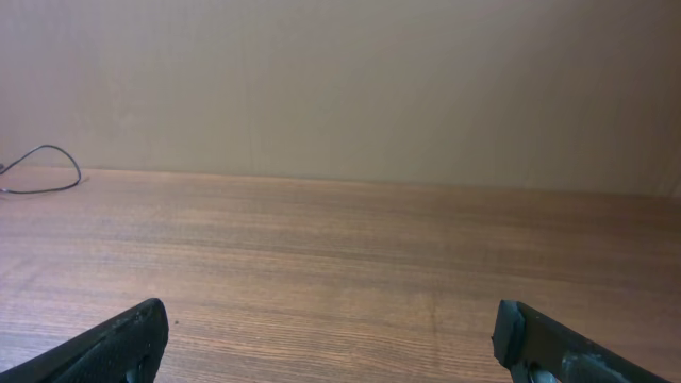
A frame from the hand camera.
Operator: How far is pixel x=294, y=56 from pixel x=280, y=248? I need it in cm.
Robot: 31.2 cm
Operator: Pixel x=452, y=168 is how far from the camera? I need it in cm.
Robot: 61.2 cm
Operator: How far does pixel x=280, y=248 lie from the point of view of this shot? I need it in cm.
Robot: 44.2 cm
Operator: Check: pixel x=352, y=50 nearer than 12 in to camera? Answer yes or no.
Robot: No
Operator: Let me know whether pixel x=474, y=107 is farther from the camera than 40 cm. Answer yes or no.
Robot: Yes
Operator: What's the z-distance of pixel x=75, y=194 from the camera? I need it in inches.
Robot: 22.8 in
